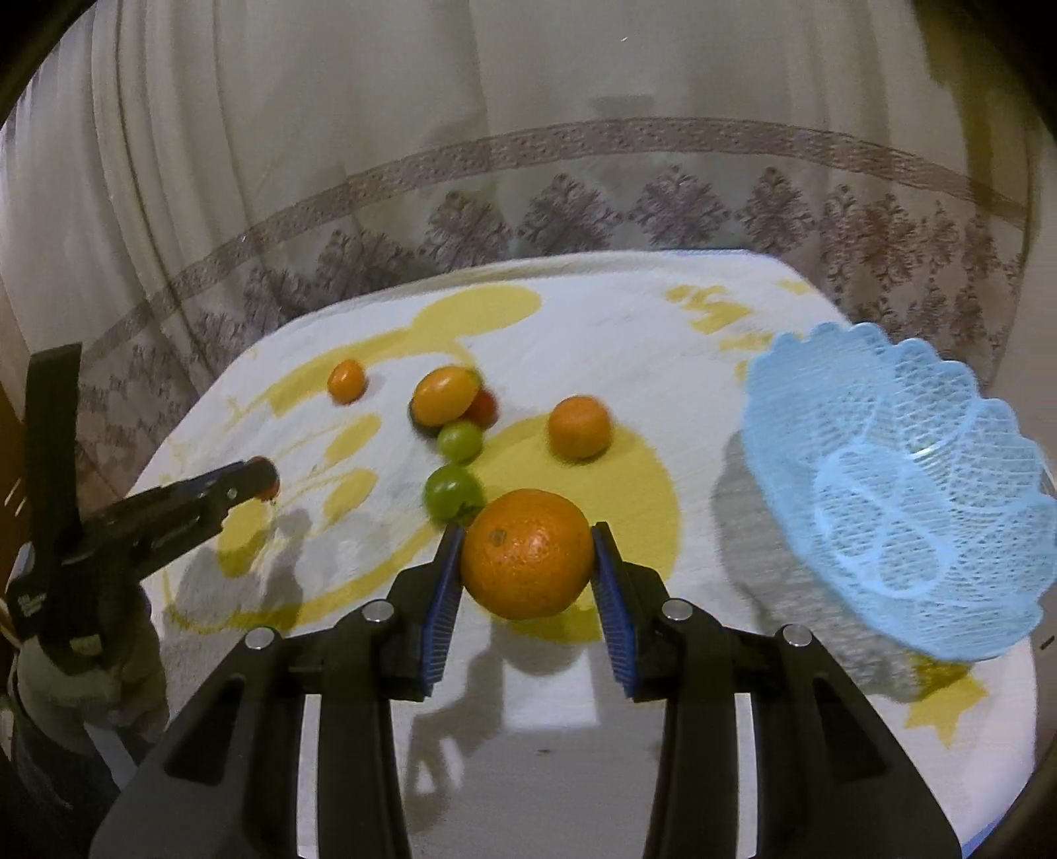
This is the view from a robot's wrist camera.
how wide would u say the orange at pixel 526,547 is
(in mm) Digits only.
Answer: 37
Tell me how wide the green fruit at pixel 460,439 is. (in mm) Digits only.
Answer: 28
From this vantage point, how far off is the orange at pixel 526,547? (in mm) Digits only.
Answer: 103
